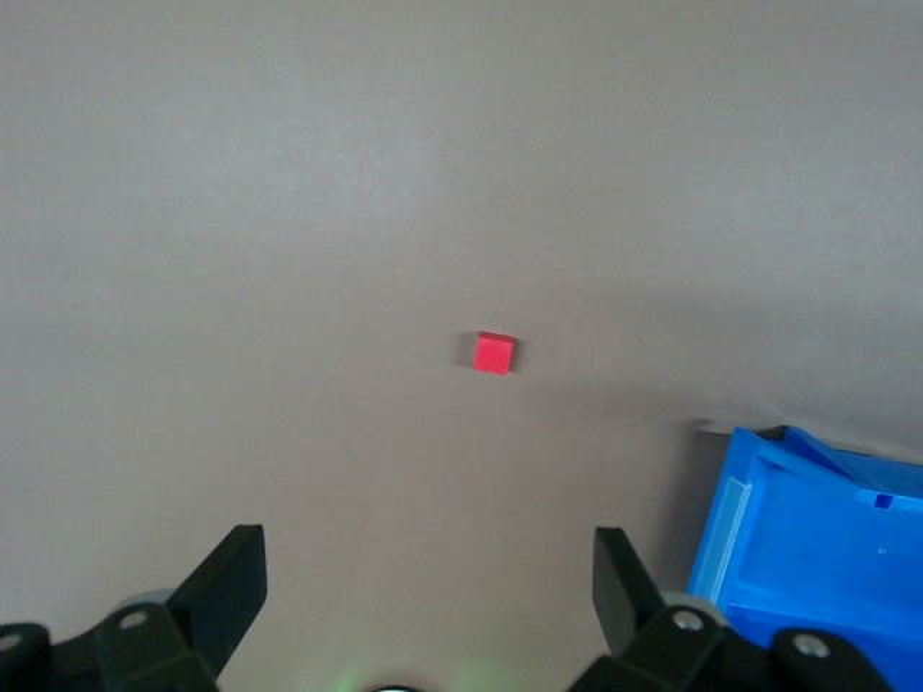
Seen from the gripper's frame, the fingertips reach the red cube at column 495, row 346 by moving four centimetres to the right, three centimetres up and forty-one centimetres forward.
